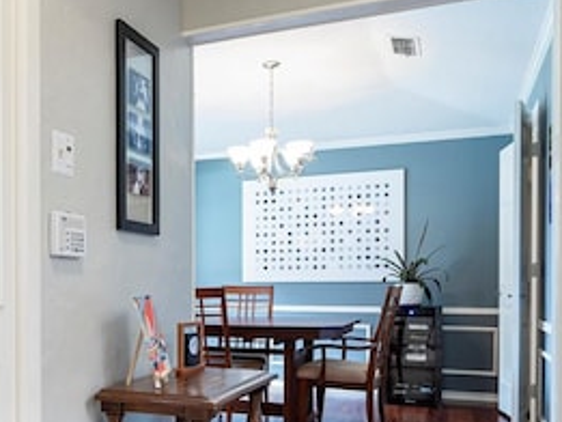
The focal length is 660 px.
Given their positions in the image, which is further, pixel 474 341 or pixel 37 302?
pixel 474 341

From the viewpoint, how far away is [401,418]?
5.44 m

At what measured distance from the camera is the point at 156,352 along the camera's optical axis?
7.27 feet

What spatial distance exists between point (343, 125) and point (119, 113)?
444 centimetres

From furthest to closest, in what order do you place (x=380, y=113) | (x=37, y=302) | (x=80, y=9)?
(x=380, y=113), (x=80, y=9), (x=37, y=302)

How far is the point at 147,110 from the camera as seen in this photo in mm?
2580

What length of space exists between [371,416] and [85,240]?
294cm

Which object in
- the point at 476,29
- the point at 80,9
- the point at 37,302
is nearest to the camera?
the point at 37,302

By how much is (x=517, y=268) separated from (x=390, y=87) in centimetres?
173

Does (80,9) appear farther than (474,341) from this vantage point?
No

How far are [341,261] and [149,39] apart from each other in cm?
475

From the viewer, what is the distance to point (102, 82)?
225 cm

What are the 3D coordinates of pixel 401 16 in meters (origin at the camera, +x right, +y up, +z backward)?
(0.64, 1.09, -4.12)

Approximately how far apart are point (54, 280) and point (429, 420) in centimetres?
419

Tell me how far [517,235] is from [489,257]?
217cm

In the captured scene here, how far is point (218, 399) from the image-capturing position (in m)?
2.00

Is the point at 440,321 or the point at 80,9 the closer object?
the point at 80,9

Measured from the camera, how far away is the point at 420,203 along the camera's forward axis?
22.8 feet

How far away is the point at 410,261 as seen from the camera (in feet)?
22.5

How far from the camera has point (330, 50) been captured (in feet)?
15.1

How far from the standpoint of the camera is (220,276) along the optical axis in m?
7.56

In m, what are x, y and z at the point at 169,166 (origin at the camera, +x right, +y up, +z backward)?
(-0.48, 0.19, -2.80)

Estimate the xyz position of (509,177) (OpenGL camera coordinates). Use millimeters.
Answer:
(1519, 204, -5090)
